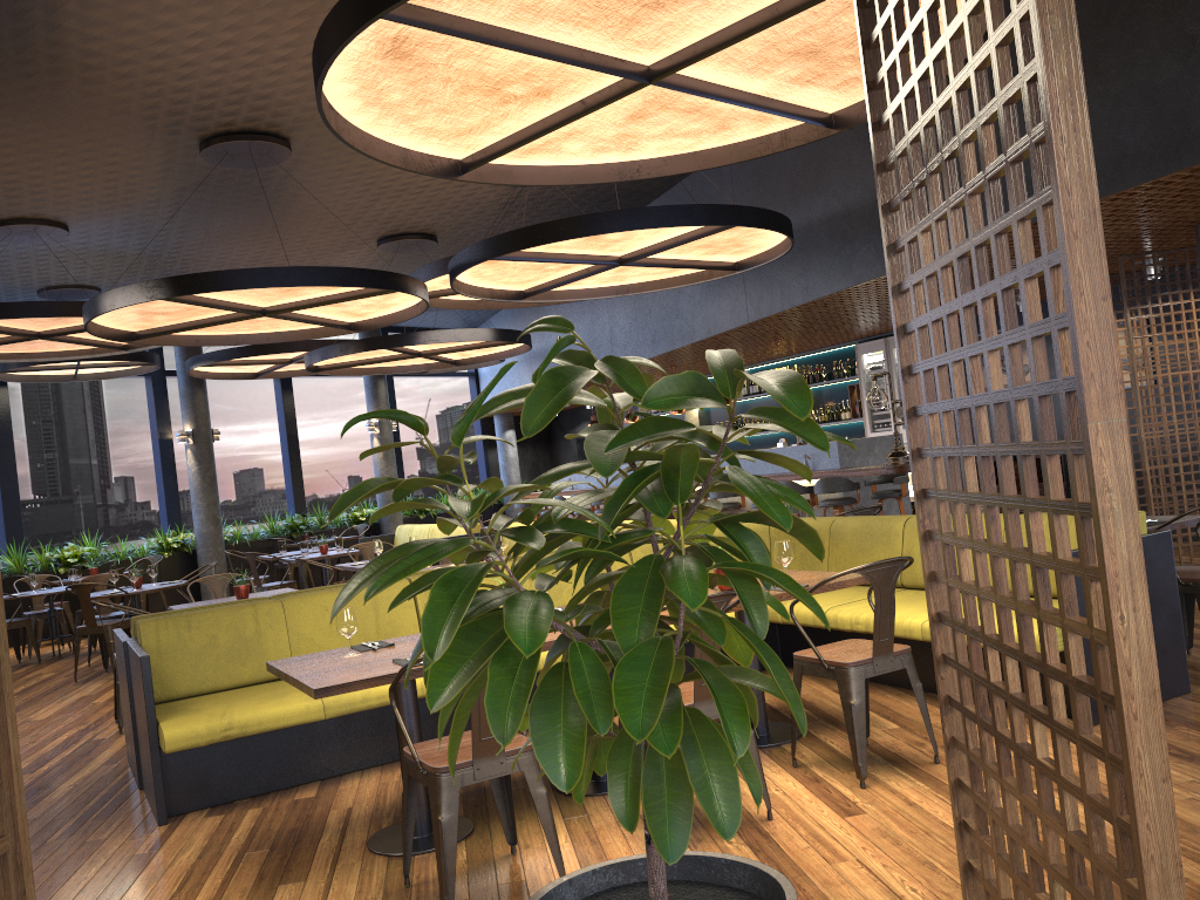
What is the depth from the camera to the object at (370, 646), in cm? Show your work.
Edges: (351, 648), (393, 642)
Real size across the line of sight: about 19.0 cm
Size in pixels = sqrt((393 - 351)^2 + (648 - 642)^2) = 42 px
Focal length: about 1040 px
Distance = focal length * real size / size in pixels = 1040 * 19.0 / 42 = 470.5 cm
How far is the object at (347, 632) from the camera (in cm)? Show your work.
Edges: (349, 608), (346, 656)
Real size across the line of sight: about 20.2 cm
Size in pixels = sqrt((349 - 346)^2 + (656 - 608)^2) = 48 px
Distance = focal length * real size / size in pixels = 1040 * 20.2 / 48 = 437.7 cm
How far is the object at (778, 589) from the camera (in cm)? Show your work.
Edges: (763, 585), (805, 589)
Real size across the line of sight: about 20.3 cm
Size in pixels = sqrt((805 - 763)^2 + (589 - 585)^2) = 42 px
Distance = focal length * real size / size in pixels = 1040 * 20.3 / 42 = 502.7 cm
